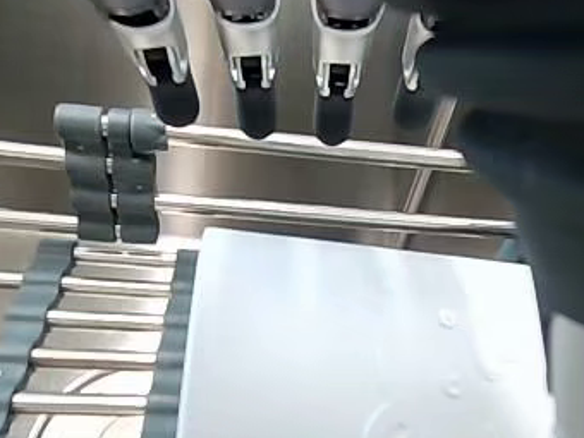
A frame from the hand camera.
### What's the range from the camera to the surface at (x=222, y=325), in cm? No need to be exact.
It's about 12 centimetres away.

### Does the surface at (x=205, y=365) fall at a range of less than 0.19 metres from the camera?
yes

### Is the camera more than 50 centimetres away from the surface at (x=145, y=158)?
no

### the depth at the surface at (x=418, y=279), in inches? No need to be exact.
Depth: 6 inches.

